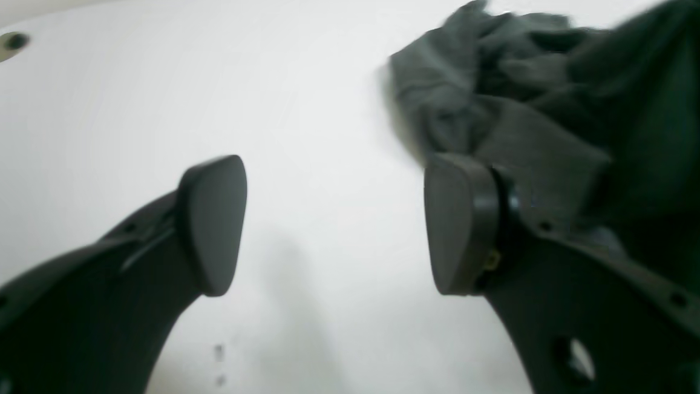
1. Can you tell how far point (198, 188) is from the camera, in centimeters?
8.2 centimeters.
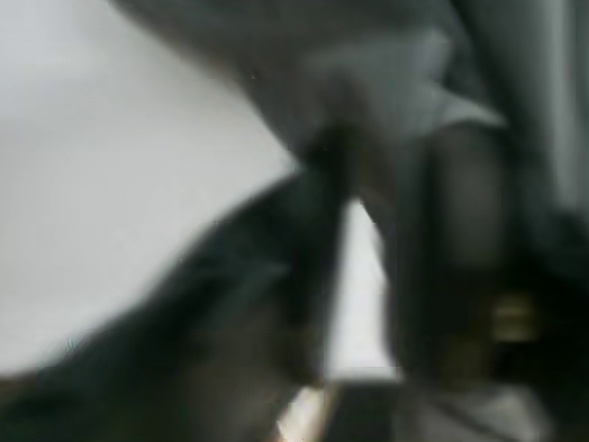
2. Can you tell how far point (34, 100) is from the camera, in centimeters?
27.1 centimeters.
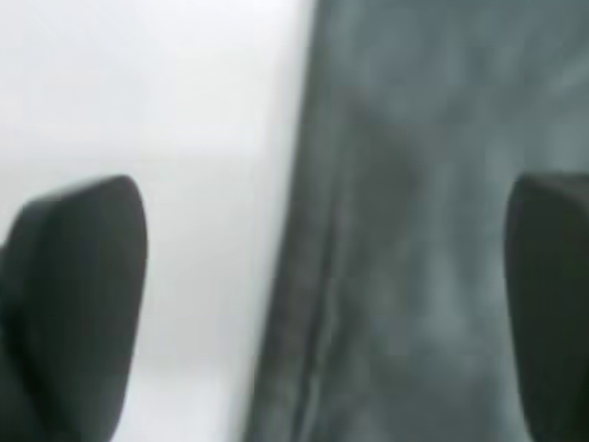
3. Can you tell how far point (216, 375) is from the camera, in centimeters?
14.1 centimeters.
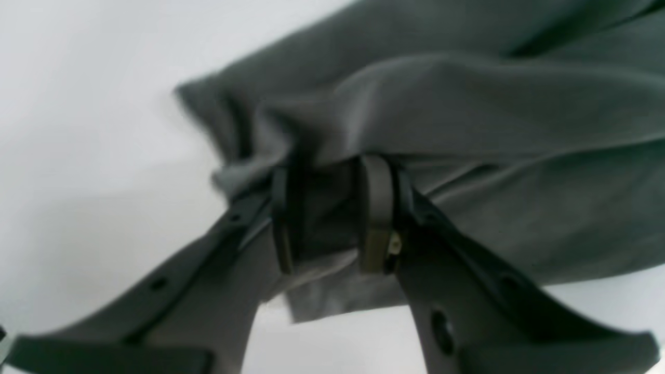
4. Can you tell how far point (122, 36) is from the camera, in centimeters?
11.7 centimeters.
